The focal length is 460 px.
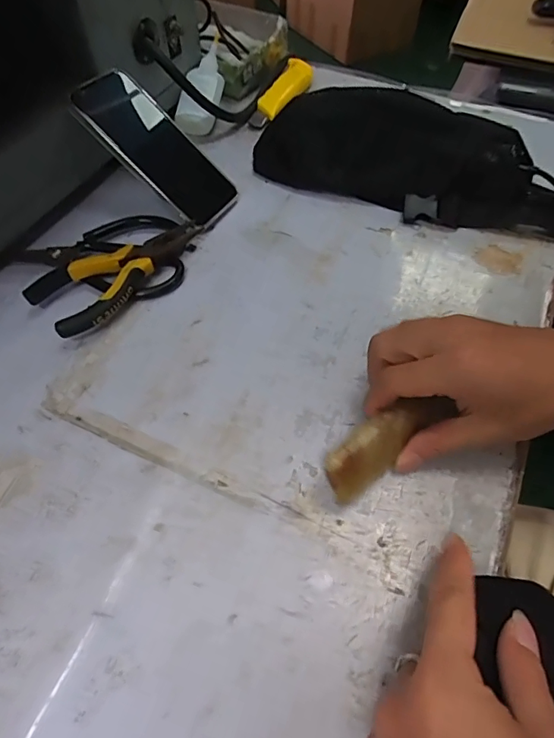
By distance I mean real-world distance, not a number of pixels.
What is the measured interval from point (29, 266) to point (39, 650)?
317mm

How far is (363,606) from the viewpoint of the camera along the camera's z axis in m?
0.276

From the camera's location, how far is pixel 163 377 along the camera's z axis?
0.363 meters

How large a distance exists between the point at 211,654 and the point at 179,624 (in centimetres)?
2.5

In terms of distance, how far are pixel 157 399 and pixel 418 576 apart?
21.7cm

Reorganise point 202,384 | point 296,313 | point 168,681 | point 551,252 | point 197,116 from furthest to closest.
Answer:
1. point 197,116
2. point 551,252
3. point 296,313
4. point 202,384
5. point 168,681

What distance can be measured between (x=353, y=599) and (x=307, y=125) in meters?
0.446

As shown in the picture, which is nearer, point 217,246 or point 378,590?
point 378,590

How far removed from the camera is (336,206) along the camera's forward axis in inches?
19.28

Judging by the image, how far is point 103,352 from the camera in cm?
37.9

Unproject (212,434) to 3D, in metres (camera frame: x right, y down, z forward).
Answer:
(-0.047, 0.047, 0.338)

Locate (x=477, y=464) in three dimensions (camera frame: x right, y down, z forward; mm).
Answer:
(141, 68, 327)

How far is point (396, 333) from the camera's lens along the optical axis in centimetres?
30.8

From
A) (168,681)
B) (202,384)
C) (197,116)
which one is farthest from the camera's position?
(197,116)

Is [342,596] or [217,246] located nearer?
[342,596]

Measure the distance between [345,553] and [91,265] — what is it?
12.23 inches

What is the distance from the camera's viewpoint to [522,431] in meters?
0.288

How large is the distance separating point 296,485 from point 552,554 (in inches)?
10.48

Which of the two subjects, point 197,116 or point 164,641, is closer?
point 164,641

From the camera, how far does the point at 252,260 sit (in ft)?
1.465

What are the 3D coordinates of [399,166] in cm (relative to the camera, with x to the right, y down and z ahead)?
(12.6, -20.8, 47.7)

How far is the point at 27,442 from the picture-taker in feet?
1.100

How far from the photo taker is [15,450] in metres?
0.332
